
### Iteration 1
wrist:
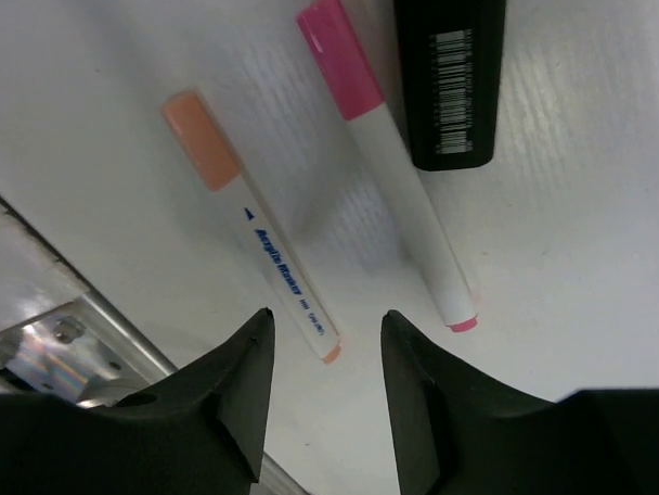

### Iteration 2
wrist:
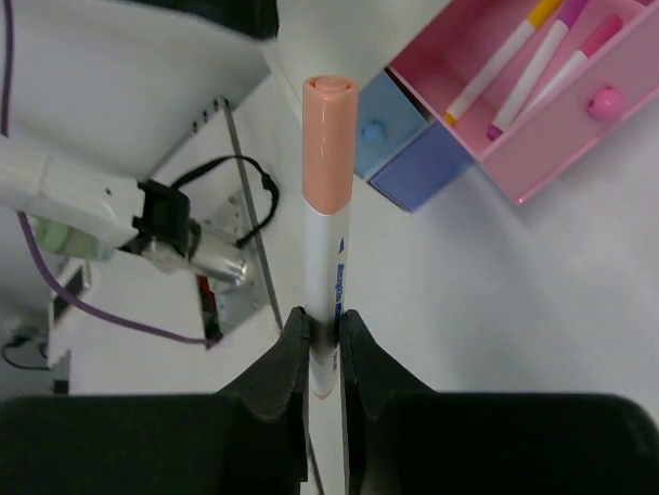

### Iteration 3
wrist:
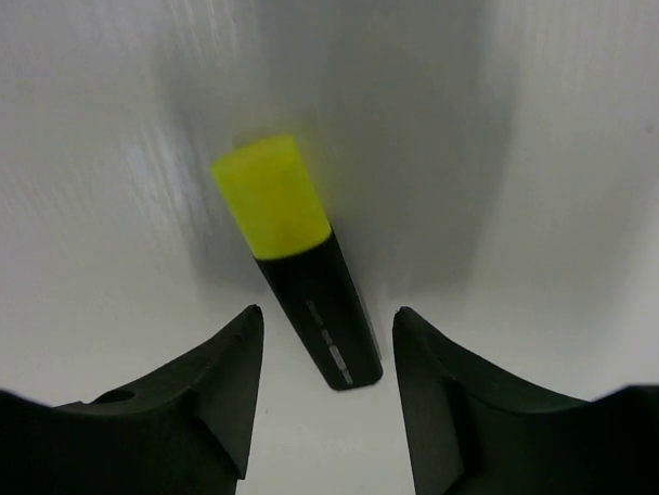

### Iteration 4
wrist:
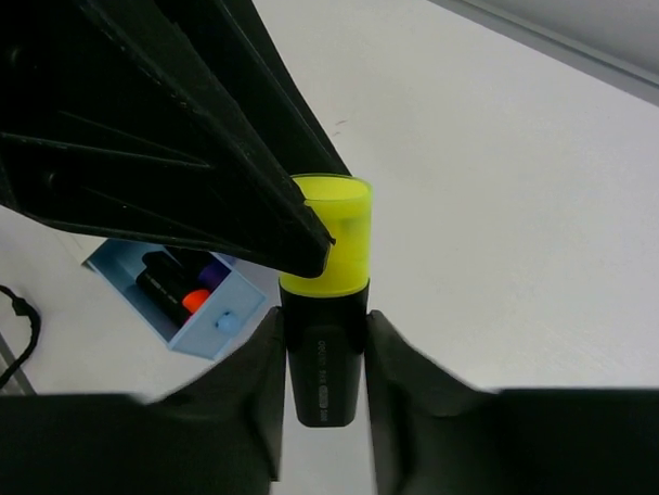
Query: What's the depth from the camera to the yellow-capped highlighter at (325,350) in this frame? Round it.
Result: About 13 centimetres.
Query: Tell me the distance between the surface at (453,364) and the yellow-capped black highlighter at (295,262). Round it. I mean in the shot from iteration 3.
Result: About 6 centimetres.
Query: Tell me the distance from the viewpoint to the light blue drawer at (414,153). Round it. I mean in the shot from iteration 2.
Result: About 38 centimetres.
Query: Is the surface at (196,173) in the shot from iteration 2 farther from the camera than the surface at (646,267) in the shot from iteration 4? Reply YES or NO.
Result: YES.
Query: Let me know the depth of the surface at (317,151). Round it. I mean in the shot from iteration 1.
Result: About 14 centimetres.
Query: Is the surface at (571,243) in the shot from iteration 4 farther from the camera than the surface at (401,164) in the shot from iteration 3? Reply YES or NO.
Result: YES.
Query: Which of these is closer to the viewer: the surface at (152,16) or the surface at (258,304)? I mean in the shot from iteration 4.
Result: The surface at (152,16).
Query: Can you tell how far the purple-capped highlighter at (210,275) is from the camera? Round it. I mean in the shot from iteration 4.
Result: About 38 centimetres.
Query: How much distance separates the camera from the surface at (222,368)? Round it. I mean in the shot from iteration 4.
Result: About 9 centimetres.
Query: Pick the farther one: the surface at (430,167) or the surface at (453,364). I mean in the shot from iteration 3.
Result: The surface at (430,167).
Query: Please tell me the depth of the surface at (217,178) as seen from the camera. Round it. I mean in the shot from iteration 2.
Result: About 68 centimetres.
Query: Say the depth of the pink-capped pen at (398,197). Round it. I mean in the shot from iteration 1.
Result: About 13 centimetres.
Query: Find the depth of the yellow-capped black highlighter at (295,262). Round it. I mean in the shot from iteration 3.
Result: About 13 centimetres.
